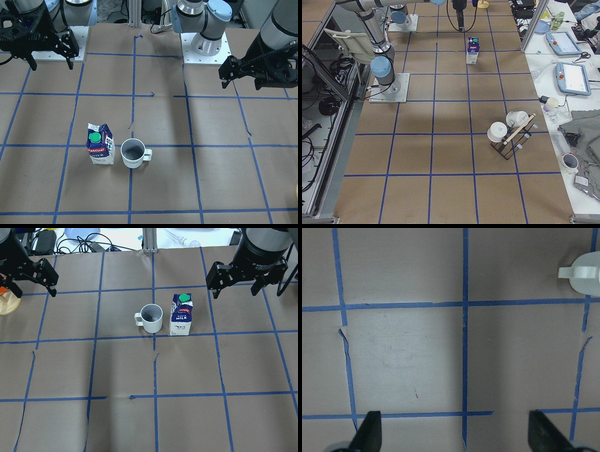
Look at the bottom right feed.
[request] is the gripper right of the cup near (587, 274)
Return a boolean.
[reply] false
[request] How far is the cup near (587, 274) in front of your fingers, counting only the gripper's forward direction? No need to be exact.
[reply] Around 0.24 meters forward.
